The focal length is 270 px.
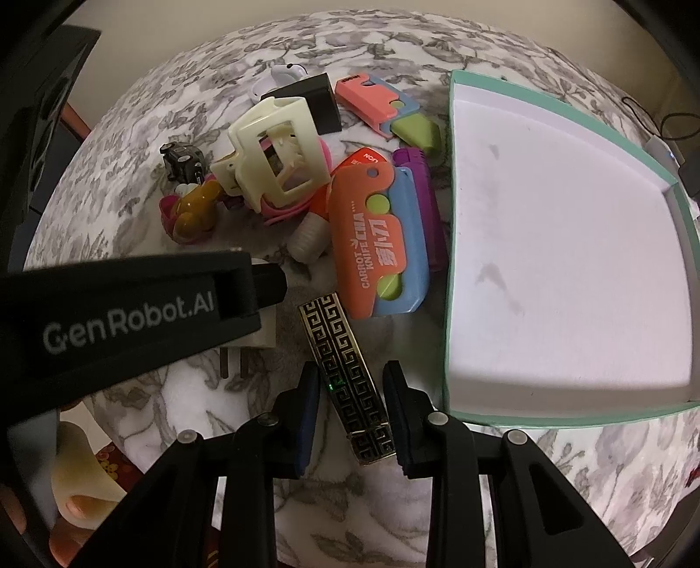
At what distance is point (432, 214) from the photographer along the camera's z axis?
0.131 m

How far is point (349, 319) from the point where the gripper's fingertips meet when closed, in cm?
2.7

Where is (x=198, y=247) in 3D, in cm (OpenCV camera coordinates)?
(-10.1, -3.5, 15.7)

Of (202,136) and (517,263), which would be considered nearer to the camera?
(517,263)

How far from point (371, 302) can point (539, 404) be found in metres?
0.103

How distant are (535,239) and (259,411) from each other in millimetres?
179

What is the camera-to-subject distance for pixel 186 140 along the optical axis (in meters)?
0.196

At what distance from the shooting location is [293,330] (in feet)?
0.438

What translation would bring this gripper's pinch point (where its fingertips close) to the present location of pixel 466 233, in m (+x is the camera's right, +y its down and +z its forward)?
(0.062, -0.072, 0.002)

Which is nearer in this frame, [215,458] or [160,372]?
[215,458]

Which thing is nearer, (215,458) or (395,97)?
(215,458)

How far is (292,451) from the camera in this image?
0.067m

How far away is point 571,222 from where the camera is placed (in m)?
0.123

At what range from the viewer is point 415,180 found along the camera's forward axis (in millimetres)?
136

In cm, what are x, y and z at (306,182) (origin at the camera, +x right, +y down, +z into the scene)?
(-2.1, -6.0, 12.6)

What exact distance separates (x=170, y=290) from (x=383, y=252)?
0.286 ft

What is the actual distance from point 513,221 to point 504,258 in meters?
0.026

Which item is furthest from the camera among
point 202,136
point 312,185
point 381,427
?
point 202,136

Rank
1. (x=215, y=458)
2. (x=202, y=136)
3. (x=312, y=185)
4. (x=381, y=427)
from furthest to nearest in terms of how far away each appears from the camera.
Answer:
1. (x=202, y=136)
2. (x=312, y=185)
3. (x=381, y=427)
4. (x=215, y=458)

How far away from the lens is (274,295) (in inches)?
4.63

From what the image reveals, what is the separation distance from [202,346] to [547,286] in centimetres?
15.5

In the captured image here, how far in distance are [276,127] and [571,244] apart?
0.571 feet

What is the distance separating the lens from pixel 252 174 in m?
0.103

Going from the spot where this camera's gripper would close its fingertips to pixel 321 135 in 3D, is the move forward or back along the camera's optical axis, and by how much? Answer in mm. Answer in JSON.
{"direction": "forward", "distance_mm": 38}

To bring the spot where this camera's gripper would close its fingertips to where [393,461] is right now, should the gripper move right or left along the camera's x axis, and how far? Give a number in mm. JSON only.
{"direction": "right", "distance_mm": 20}

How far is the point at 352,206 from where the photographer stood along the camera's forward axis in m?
0.109

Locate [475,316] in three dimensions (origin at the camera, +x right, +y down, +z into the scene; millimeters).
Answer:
(62, 8, 121)
